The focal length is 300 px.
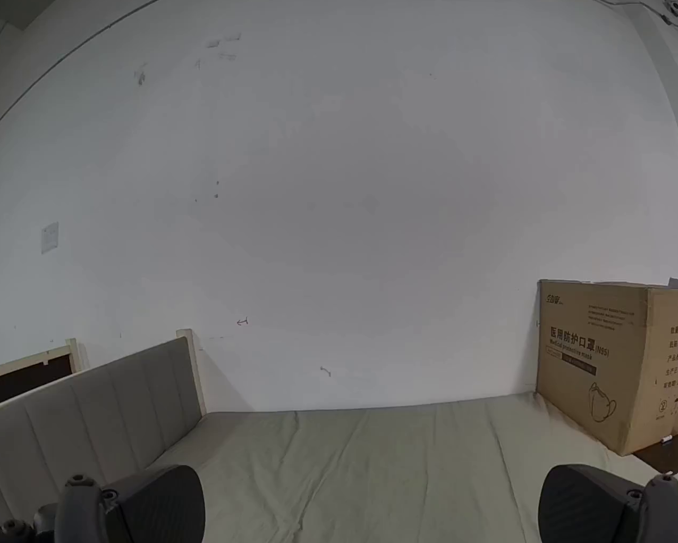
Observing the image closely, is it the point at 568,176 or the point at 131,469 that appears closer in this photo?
the point at 131,469

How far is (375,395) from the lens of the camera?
1156 mm

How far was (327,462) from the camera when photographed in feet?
2.48

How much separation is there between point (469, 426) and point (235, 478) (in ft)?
2.58

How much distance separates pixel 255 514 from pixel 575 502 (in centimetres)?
74.4

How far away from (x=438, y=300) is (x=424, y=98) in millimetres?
890

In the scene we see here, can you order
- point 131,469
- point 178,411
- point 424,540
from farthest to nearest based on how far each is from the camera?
1. point 178,411
2. point 131,469
3. point 424,540

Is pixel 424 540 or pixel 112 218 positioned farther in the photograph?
pixel 112 218

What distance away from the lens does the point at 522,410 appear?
3.010ft

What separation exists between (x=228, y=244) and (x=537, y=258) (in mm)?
1312

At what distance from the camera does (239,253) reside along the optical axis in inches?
48.35

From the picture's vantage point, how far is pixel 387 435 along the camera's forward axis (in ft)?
2.93

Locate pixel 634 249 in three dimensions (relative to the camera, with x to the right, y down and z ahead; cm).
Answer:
(148.1, -20.2, 105.0)

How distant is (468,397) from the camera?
1.12m

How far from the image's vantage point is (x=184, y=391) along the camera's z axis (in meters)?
1.07

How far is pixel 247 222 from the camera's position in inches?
48.39

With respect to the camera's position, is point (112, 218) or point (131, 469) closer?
point (131, 469)

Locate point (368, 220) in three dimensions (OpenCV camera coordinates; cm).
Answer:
(11.3, -20.1, 118.6)

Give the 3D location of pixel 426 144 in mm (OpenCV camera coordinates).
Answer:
(350, -544, 1176)

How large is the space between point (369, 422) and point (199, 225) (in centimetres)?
107.5

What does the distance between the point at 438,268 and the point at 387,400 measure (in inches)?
22.91

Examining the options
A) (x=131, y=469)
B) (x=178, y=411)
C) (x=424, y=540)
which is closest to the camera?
(x=424, y=540)

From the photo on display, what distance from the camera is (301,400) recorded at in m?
1.18
